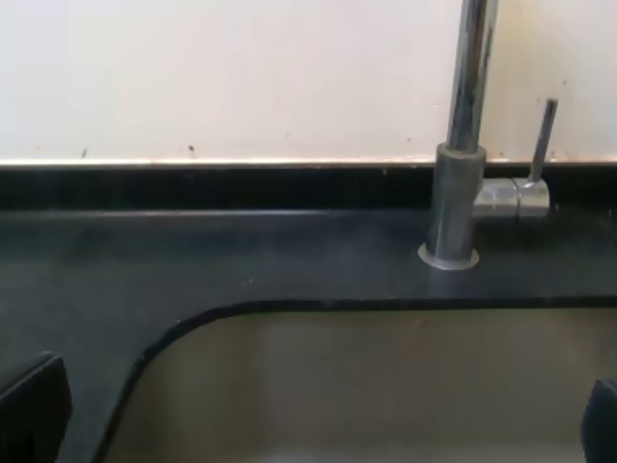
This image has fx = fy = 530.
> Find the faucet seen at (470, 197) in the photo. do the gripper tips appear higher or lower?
The gripper tips are lower in the photo.
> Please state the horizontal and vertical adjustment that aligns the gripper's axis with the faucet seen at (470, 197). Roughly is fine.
The gripper should go 10 cm right and 11 cm down.
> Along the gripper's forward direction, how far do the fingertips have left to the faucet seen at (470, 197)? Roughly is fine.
Approx. 29 cm.
